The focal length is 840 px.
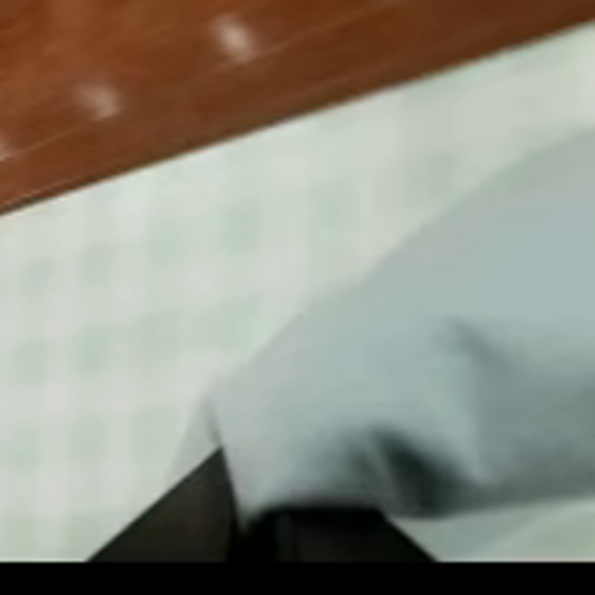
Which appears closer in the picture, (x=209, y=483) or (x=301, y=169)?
(x=209, y=483)

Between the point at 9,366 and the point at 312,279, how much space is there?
0.335 meters

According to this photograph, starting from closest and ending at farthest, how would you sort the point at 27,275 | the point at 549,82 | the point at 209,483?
the point at 209,483, the point at 549,82, the point at 27,275

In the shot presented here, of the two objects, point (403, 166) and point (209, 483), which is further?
point (403, 166)

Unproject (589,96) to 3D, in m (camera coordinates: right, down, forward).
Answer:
(0.184, -0.127, 0.541)

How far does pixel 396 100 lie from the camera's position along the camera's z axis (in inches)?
24.30

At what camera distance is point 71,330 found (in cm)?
74.1

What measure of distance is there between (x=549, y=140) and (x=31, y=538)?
0.525 meters

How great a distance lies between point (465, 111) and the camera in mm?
586

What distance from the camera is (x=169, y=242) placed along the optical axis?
0.701 m

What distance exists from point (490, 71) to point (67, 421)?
44.6cm

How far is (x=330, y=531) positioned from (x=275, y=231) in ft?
1.677

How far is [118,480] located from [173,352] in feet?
0.376

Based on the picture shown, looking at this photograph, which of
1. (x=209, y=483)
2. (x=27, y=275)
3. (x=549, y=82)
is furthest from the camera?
(x=27, y=275)

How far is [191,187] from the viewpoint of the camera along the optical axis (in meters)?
0.702

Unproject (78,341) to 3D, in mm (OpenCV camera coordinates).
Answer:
(-195, 39, 734)

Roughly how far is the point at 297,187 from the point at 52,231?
26.9cm

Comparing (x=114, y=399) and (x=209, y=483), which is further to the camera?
(x=114, y=399)

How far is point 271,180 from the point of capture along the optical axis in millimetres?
660

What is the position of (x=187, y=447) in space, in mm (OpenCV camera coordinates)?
(-86, 117, 649)

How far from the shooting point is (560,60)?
0.559 metres

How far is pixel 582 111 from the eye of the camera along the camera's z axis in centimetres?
54.1

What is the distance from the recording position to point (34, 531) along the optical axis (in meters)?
0.710
